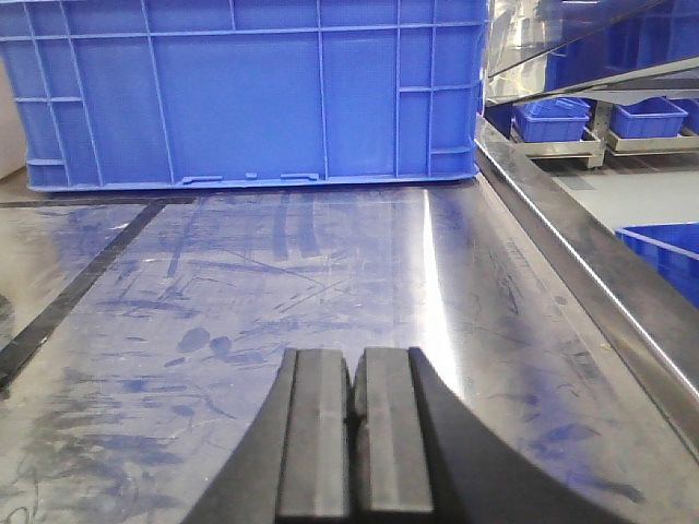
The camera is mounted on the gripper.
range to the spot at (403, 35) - 44 cm
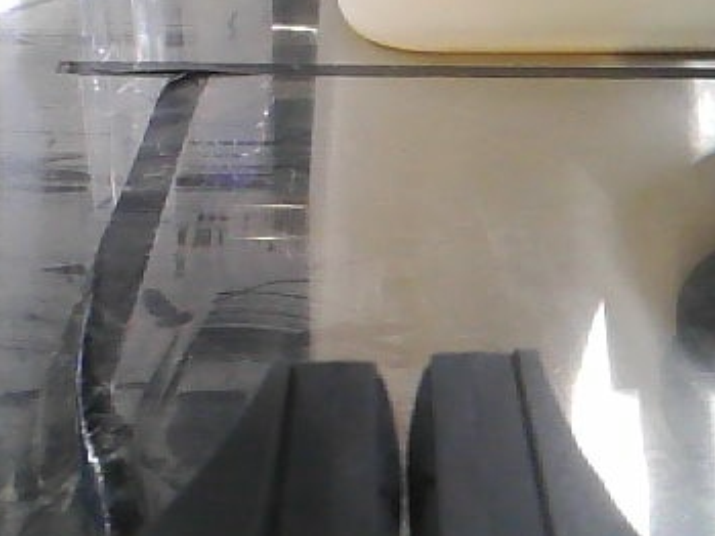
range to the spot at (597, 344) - 27 cm
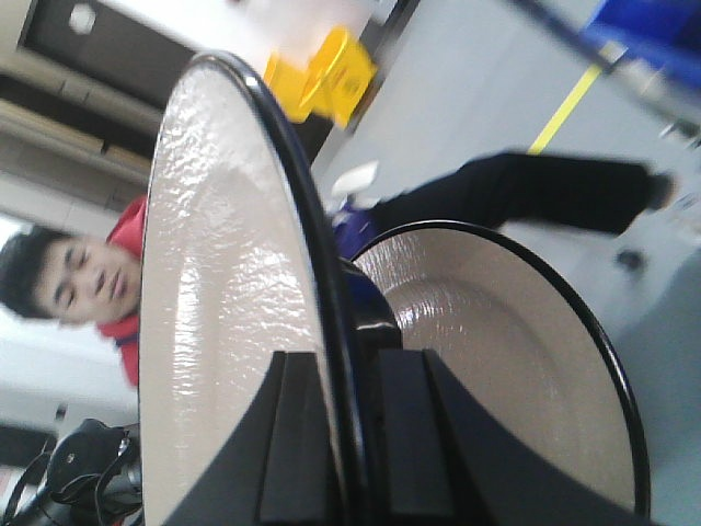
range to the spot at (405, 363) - 10 cm
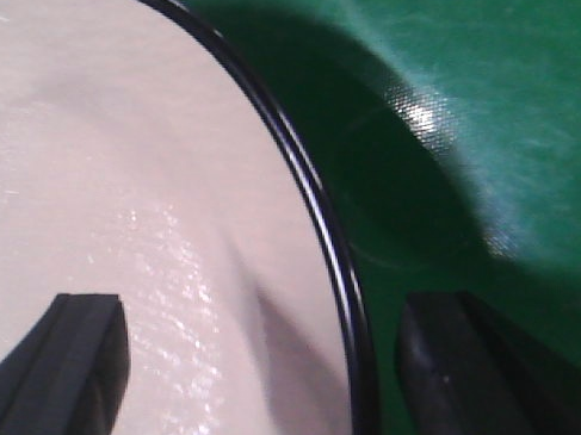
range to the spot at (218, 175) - 14 cm
